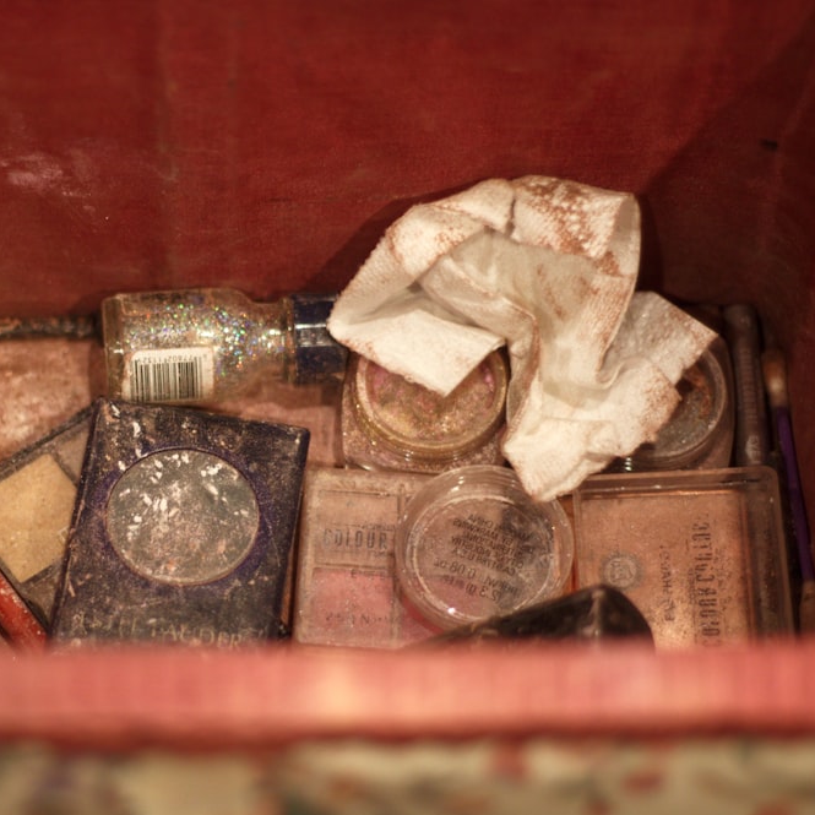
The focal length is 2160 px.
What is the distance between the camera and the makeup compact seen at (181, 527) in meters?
about 0.518 m
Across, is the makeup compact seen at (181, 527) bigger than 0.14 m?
no
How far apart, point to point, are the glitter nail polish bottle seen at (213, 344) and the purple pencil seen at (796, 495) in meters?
about 0.144 m
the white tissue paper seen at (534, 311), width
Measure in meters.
about 0.080 m
